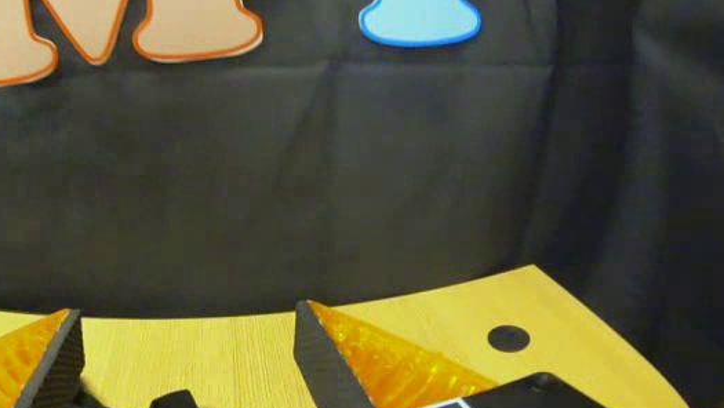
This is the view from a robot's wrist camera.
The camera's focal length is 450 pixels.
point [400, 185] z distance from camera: 56.5 cm
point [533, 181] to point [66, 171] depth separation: 19.7 cm
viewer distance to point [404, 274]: 62.0 cm
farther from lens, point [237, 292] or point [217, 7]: Point [237, 292]
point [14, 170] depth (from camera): 41.0 cm
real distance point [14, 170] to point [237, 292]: 33.0 cm
